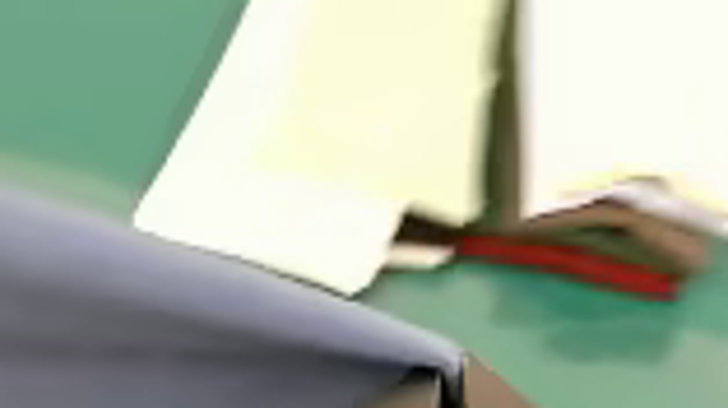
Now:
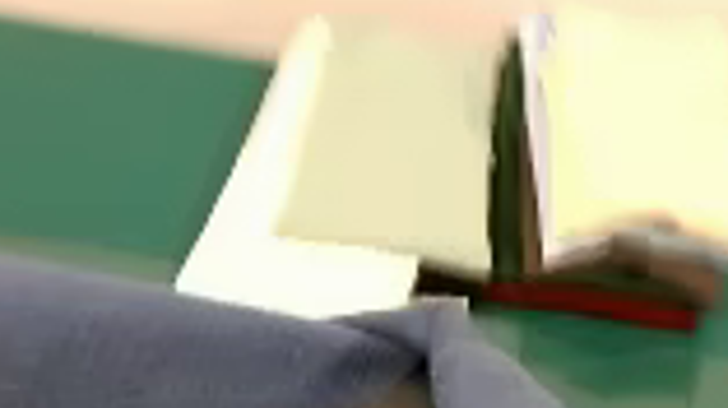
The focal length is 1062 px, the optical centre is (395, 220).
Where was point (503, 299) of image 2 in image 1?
[482, 250]
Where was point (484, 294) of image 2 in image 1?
[464, 245]
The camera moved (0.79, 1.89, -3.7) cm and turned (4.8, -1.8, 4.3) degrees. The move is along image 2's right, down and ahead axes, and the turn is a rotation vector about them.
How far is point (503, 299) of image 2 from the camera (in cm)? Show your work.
Match in image 1: (482, 250)
Lens distortion: small
Corrected for the turn = (482, 250) rotated by (-4.8, 1.8, -4.3) degrees = (522, 332)
Shift in y = 332 - 299 = 33 px
Pixels from centre = 332 - 220 = 112 px
Depth = (focal length × move down - pixels from centre × move ahead) / shift = (1062 × 1.89 - 112 × (-3.7)) / 33 = (2007.18 - (-414.4)) / 33 = 2421.58 / 33 = 73.4 cm
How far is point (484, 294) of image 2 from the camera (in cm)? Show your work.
Match in image 1: (464, 245)
Lens distortion: small
Corrected for the turn = (464, 245) rotated by (-4.8, 1.8, -4.3) degrees = (503, 328)
Shift in y = 328 - 294 = 34 px
Pixels from centre = 328 - 220 = 108 px
Depth = (focal length × move down - pixels from centre × move ahead) / shift = (1062 × 1.89 - 108 × (-3.7)) / 34 = (2007.18 - (-399.6)) / 34 = 2406.78 / 34 = 70.8 cm
